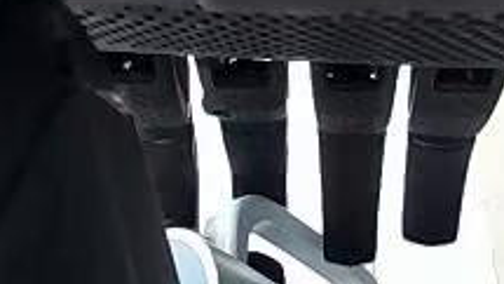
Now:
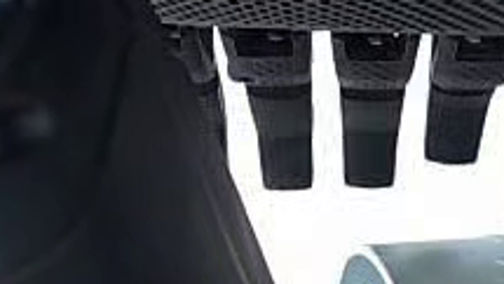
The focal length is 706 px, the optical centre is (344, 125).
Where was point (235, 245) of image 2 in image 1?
on the gripper
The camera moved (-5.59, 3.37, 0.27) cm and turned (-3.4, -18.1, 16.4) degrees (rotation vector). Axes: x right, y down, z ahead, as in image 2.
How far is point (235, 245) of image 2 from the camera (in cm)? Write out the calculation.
In image 1: it moves with the camera, so can't triangulate
Estimated depth ≈ 6.5 cm
